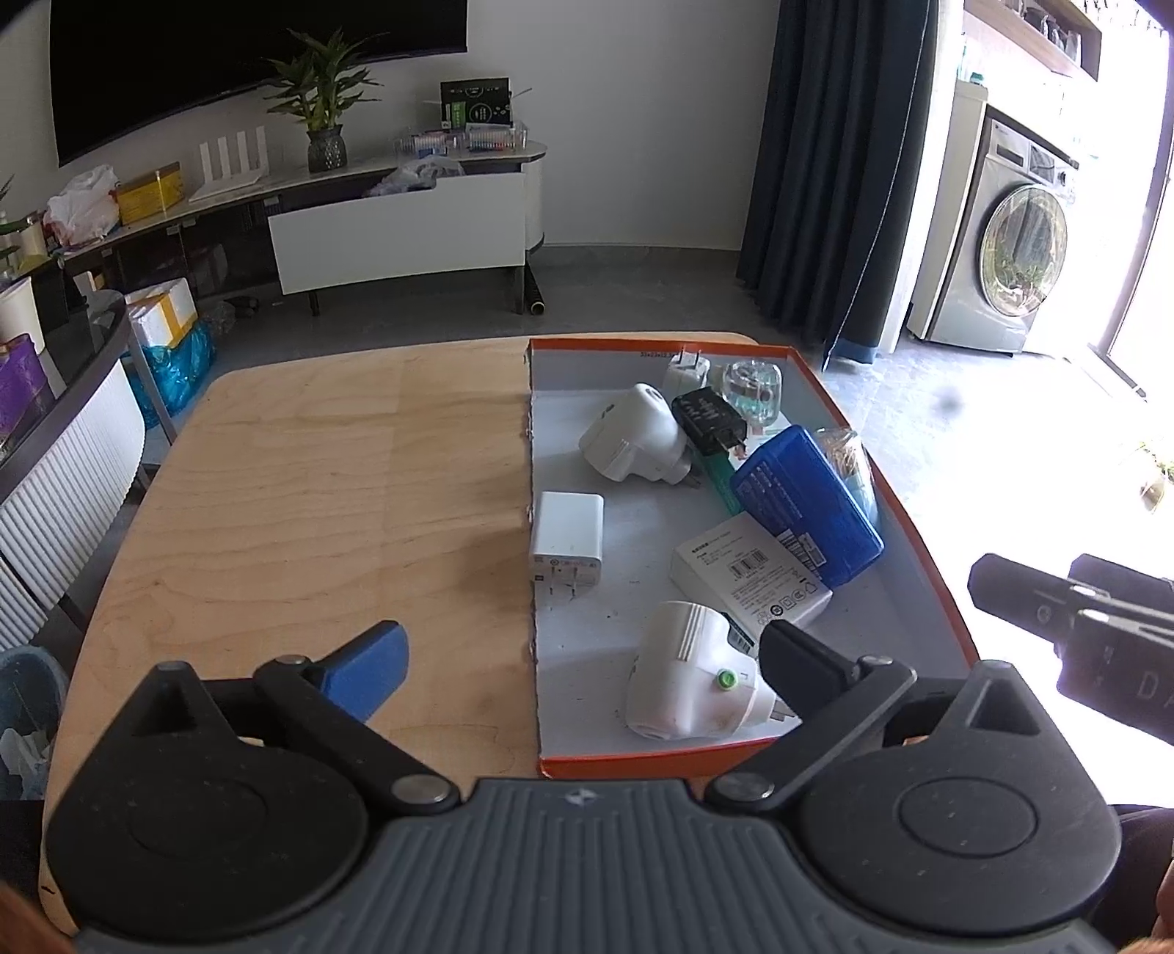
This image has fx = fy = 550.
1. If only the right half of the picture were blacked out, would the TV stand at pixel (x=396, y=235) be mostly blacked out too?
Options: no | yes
no
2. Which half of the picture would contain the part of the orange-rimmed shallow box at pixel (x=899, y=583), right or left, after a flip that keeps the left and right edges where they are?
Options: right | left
right
